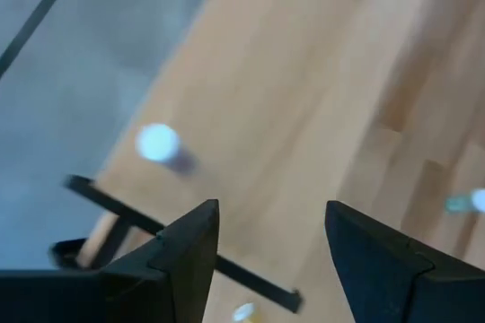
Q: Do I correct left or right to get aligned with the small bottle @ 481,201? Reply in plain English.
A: The answer is right.
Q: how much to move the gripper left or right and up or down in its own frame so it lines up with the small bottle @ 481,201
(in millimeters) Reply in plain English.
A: Move 248 mm to the right and 95 mm down.
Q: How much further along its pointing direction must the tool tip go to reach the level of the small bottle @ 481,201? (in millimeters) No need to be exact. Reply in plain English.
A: Looks like 195 mm.
